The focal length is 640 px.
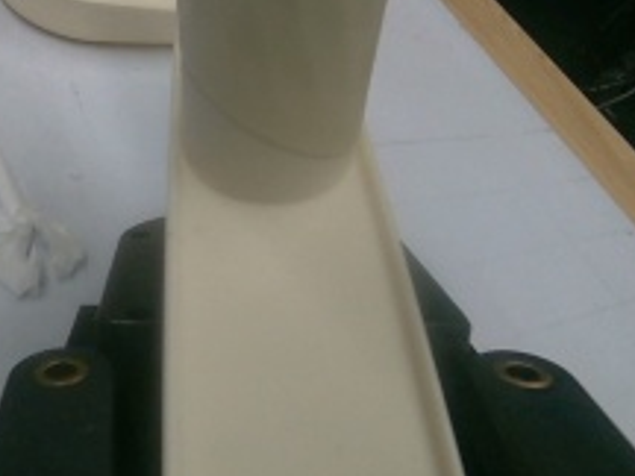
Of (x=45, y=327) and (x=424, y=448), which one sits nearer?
(x=424, y=448)

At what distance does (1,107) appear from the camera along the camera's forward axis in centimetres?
18.8

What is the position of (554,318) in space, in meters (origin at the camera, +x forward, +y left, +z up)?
(0.248, -0.083, -0.029)

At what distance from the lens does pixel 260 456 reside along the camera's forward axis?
0.07m

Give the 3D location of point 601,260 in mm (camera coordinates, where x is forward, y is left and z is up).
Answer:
(285, -113, -9)

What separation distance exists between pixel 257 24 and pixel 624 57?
180.7cm

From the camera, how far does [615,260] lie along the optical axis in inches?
11.44

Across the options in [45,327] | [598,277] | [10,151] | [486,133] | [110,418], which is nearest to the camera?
[110,418]

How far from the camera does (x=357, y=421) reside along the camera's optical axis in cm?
7.2

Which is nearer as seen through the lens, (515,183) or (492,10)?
(515,183)

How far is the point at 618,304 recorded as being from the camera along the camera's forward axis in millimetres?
271

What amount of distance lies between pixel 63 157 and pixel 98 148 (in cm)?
1.3

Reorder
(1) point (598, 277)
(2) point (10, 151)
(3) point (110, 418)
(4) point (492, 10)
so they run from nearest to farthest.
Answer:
(3) point (110, 418)
(2) point (10, 151)
(1) point (598, 277)
(4) point (492, 10)

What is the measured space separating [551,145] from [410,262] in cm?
25.7

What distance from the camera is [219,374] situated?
74 millimetres

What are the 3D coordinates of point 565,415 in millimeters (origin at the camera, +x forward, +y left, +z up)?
(71, -25, -18)

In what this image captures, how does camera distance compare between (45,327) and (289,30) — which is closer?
(289,30)

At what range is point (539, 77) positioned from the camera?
39.8 cm

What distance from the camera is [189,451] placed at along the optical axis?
2.63 inches

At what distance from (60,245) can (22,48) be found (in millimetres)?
83

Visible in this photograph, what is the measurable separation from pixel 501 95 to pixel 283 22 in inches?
10.82

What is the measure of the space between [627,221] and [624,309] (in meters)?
0.06

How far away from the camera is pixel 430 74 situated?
1.048 ft
